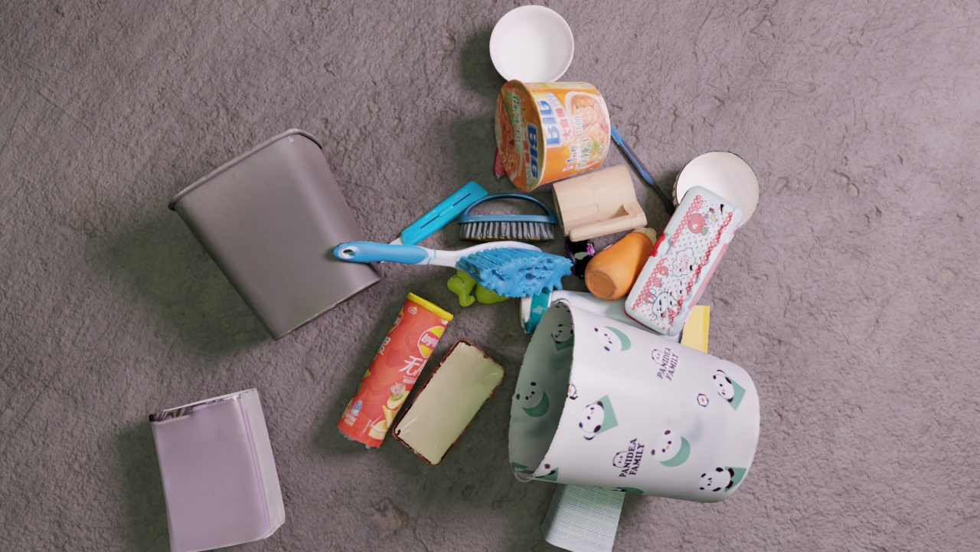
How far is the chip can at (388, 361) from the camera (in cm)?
98.7
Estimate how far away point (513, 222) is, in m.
0.975
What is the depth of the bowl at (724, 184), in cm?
99.5
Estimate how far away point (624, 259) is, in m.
0.941
